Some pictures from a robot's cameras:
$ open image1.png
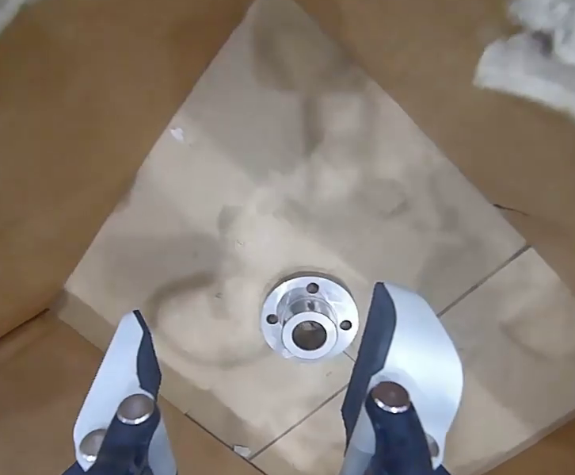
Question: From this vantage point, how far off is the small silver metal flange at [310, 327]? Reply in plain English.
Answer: The small silver metal flange at [310, 327] sits about 21.5 centimetres away.

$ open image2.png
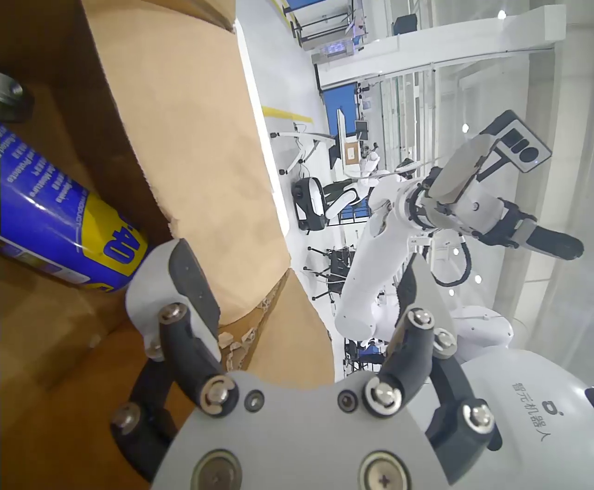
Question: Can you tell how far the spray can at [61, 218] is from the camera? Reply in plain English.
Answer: It's about 13.2 centimetres away.

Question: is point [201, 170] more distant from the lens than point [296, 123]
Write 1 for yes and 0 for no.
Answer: 0

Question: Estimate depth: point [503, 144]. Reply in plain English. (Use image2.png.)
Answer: Around 22.9 centimetres.

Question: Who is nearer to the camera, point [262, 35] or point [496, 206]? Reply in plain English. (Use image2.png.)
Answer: It looks like point [496, 206] is nearer.

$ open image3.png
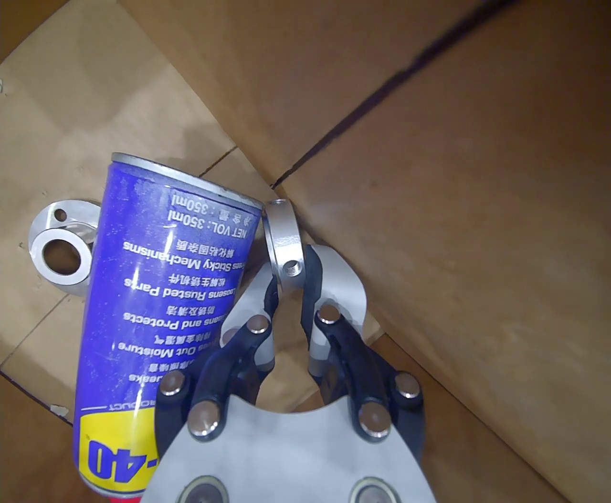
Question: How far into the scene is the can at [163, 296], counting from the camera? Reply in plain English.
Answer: The camera is 8.7 centimetres from the can at [163, 296].

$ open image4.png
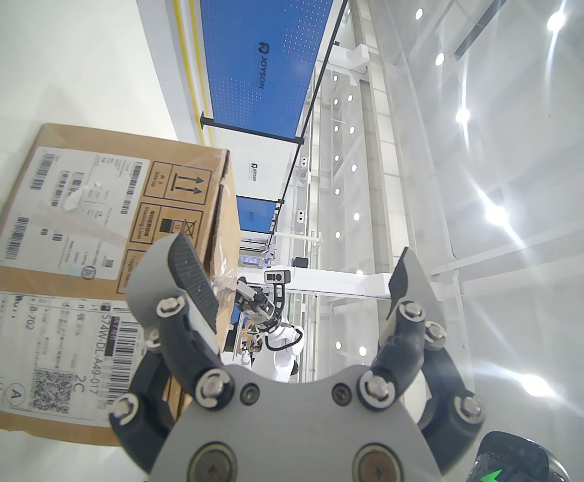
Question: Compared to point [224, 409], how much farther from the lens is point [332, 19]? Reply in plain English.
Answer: Around 142.8 centimetres deeper.

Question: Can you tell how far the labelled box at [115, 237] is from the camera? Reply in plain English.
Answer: 13.6 centimetres, roughly.

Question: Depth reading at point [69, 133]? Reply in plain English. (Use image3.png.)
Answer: Its depth is about 11.6 centimetres.

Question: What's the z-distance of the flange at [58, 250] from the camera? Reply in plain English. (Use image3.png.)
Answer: Estimated at 12.2 centimetres.

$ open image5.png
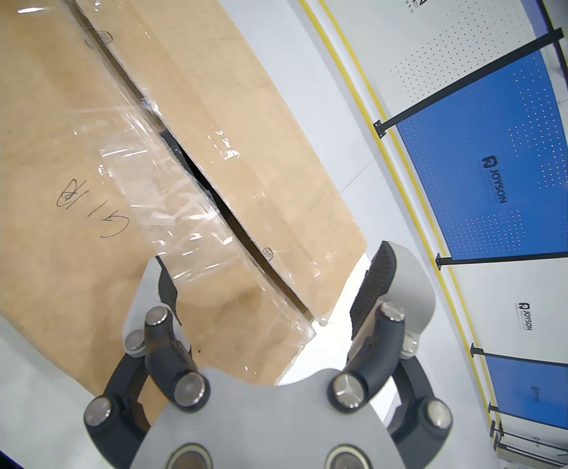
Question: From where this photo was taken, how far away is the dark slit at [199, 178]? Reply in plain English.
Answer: The camera is 14.2 centimetres from the dark slit at [199, 178].

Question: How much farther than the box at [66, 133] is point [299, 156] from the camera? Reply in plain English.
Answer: Something like 9.4 centimetres.

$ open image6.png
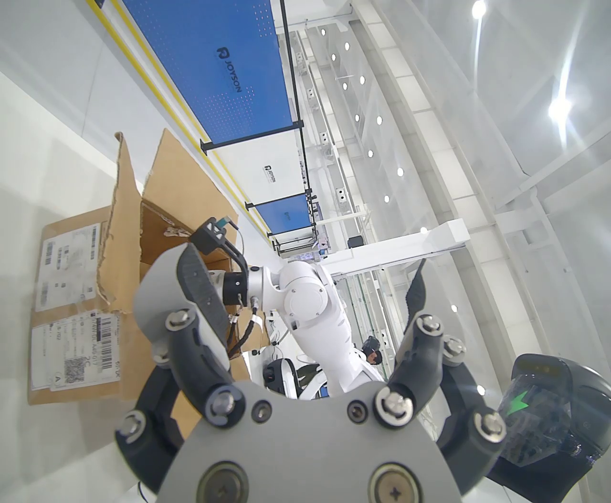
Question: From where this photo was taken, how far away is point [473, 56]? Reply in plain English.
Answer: Depth: 483.1 centimetres.

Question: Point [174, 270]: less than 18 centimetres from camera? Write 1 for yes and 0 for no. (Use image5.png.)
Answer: 1

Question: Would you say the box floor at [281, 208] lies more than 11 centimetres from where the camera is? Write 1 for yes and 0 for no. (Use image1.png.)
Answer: 1

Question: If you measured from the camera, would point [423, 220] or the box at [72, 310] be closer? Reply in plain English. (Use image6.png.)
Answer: The closer one is the box at [72, 310].

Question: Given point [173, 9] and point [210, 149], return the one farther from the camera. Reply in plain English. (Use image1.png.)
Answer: It's point [210, 149].

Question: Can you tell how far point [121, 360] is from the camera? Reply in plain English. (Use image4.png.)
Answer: Close to 11.4 centimetres.

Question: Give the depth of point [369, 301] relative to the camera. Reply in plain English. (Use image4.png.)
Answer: Approximately 694.8 centimetres.

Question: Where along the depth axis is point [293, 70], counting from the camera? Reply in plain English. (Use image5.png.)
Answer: Approximately 125.5 centimetres.

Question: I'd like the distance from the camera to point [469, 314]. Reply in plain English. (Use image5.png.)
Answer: The camera is 225.9 centimetres from point [469, 314].

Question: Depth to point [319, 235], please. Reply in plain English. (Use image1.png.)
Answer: Around 21.3 centimetres.

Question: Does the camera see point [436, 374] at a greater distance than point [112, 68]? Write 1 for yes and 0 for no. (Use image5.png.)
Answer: 1

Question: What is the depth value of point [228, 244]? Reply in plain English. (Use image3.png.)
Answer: Roughly 9.6 centimetres from the viewpoint.

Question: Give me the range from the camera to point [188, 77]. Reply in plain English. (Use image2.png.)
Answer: It's 14.2 centimetres away.

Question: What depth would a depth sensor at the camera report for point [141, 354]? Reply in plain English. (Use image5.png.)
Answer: The depth is 7.6 centimetres.

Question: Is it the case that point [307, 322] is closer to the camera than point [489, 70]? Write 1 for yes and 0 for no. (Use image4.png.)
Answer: 0

